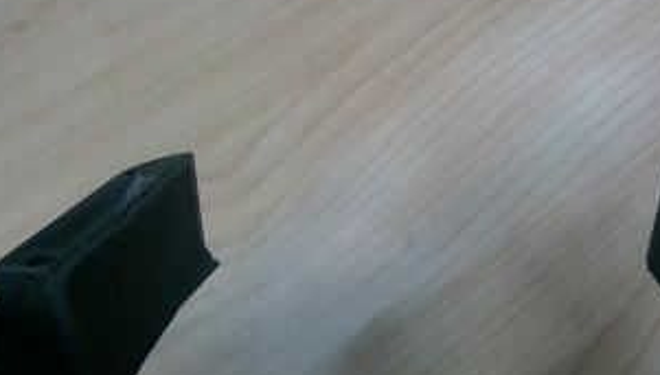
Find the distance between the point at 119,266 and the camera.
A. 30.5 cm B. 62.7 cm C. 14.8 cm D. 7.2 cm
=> D.
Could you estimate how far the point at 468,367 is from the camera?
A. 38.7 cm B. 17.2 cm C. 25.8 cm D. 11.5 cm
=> D.
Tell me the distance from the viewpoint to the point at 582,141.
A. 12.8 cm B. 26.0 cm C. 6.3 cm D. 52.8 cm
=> A.
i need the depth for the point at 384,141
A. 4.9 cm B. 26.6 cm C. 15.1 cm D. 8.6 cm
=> C.
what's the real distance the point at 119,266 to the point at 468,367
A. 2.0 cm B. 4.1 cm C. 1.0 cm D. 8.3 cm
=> D.
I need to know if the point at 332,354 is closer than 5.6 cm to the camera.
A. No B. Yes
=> A.
